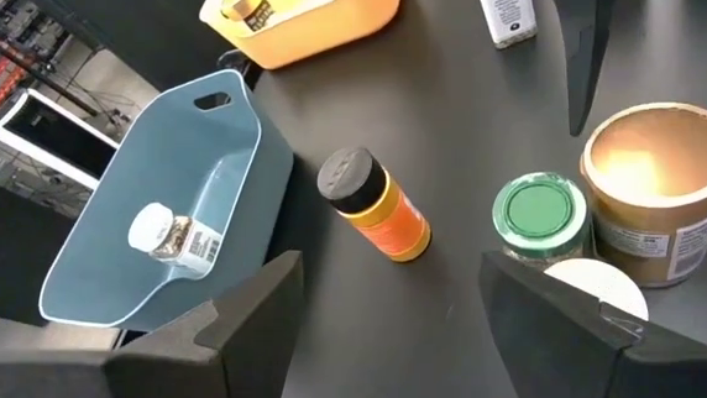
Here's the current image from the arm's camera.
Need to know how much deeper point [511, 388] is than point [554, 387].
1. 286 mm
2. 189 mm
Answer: 2. 189 mm
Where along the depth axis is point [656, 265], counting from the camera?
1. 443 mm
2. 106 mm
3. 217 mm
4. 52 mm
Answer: 3. 217 mm
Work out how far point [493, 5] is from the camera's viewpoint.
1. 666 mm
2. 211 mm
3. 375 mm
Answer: 3. 375 mm
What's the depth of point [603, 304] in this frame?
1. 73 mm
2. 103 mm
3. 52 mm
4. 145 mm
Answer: 1. 73 mm
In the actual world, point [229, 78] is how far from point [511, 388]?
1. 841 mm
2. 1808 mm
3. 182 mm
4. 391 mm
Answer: 4. 391 mm
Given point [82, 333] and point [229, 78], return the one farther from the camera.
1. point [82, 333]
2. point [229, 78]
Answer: 1. point [82, 333]
